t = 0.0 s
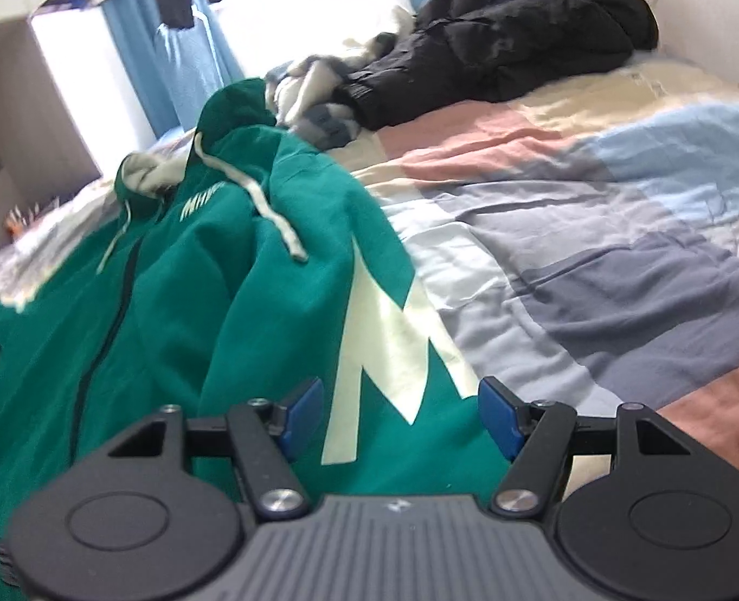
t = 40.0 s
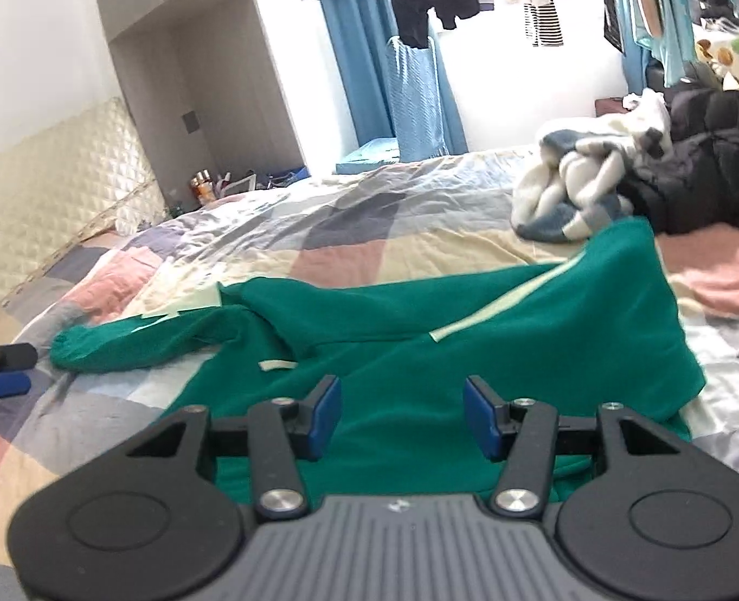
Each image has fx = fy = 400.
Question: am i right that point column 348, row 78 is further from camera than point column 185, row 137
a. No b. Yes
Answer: b

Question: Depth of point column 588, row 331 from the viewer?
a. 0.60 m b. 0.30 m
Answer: b

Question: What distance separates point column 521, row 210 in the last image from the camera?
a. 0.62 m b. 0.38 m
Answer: a

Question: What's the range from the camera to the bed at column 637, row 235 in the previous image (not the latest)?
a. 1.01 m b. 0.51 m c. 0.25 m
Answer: c

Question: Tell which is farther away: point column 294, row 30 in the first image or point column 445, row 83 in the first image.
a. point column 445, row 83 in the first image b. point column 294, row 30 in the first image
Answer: b

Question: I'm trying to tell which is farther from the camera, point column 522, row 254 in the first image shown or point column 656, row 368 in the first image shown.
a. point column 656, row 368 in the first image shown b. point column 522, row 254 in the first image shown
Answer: b

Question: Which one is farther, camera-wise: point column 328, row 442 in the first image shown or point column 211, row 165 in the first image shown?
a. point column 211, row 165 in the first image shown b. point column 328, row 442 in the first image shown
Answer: a

